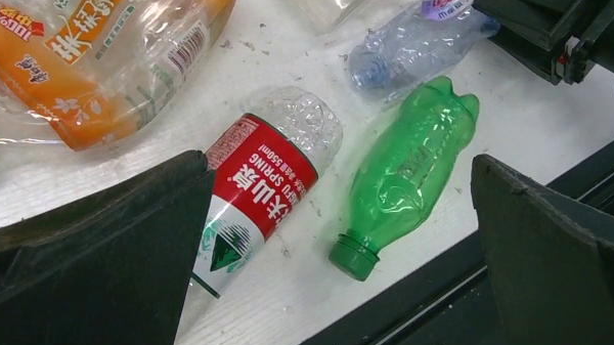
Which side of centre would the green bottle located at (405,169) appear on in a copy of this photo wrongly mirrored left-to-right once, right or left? Left
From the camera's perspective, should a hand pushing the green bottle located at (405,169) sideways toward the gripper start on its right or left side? Right
